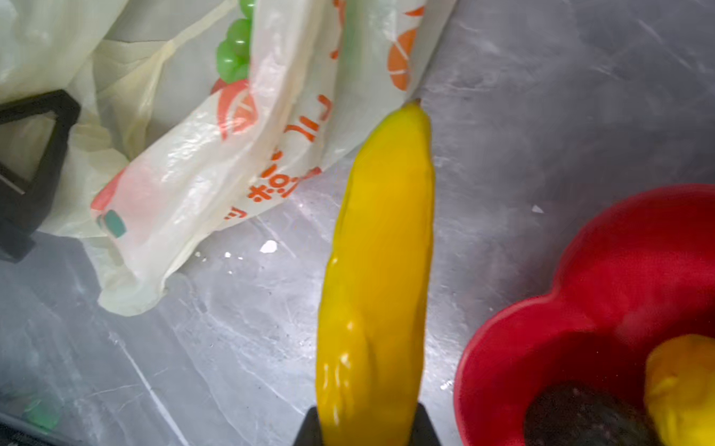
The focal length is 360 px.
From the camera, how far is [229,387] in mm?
275

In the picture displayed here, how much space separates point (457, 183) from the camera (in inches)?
8.55

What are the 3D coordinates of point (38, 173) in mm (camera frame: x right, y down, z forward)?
(-195, -28, 217)

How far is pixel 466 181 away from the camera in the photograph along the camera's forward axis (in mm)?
215

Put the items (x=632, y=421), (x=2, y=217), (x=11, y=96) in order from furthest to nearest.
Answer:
(x=11, y=96) > (x=2, y=217) > (x=632, y=421)

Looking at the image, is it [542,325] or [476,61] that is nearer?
[542,325]

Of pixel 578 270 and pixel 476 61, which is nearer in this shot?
pixel 578 270

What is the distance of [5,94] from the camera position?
208 millimetres

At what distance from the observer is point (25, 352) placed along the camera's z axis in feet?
1.127

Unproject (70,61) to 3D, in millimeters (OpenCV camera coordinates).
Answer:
(-184, -97, 226)

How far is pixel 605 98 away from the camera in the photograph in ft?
0.632

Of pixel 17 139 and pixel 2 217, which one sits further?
pixel 17 139

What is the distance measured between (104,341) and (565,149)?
0.379 meters

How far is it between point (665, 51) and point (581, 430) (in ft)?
0.586

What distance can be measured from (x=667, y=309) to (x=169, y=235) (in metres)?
0.261

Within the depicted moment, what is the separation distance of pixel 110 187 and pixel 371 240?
0.617ft

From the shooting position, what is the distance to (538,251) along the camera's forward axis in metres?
0.207

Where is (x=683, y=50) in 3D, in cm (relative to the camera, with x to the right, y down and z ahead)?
(16.4, -8.1, 18.2)

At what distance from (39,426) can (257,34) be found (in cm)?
41.8

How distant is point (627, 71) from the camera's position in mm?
189

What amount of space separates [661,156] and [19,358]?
536mm

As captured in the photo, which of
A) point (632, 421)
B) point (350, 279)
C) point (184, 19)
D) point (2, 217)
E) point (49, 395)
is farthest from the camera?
point (49, 395)

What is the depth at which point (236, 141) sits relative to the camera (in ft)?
0.540
